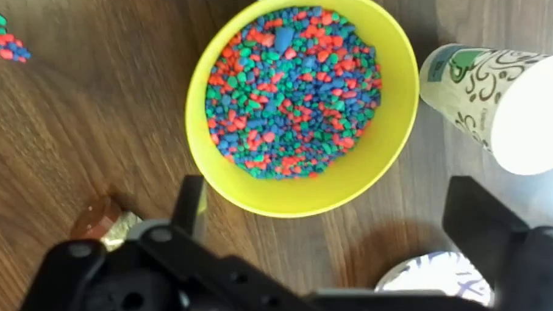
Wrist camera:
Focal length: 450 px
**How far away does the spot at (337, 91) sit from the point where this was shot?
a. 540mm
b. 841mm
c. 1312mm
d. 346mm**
d

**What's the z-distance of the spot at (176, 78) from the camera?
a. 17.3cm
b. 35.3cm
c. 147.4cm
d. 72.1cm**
b

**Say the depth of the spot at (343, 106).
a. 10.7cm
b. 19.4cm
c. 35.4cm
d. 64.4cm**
c

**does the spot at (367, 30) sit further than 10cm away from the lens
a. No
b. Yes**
b

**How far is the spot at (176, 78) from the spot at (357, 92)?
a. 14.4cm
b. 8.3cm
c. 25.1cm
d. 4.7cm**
a

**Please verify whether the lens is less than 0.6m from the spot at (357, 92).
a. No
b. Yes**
b

